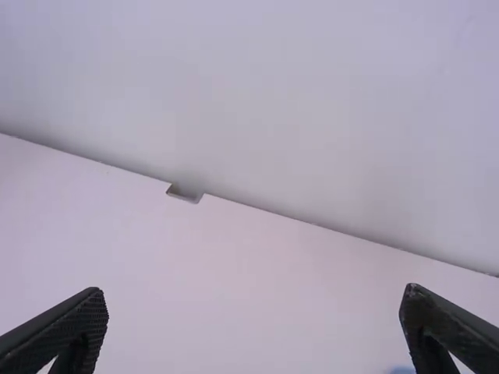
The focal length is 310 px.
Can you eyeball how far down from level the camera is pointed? About 42°.
